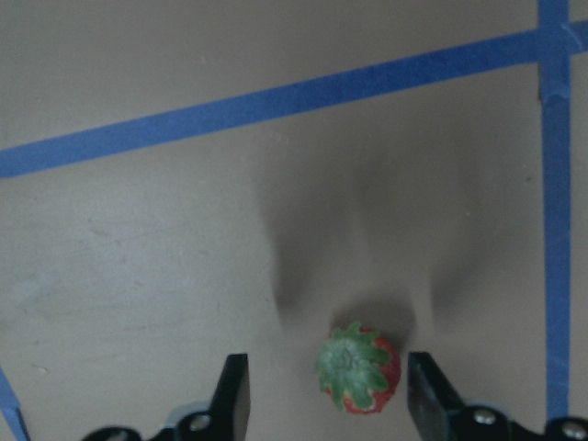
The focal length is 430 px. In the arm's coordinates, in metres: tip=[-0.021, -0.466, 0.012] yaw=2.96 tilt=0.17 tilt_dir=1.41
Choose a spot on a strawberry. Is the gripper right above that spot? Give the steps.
Strawberry: pixel (358, 363)
Where the gripper would land: (327, 375)
Error right in the image ~ 0.011 m
Error up in the image ~ 0.007 m
Image right, in the arm's axes = (cos(yaw), sin(yaw)) = (cos(2.96), sin(2.96)) = (-0.984, 0.181)
Image up, in the arm's axes = (-sin(yaw), cos(yaw)) = (-0.181, -0.984)
Move = error right * image right + error up * image up = 0.011 * (-0.984, 0.181) + 0.007 * (-0.181, -0.984) = (-0.012, -0.005) m
Target = tip + move = (-0.021, -0.466) + (-0.012, -0.005) = (-0.033, -0.471) m
Distance to move = sqrt((-0.012)**2 + (-0.005)**2) = 0.013 m
Lined up (within 0.02 m)? 0.013 < 0.02, so yes
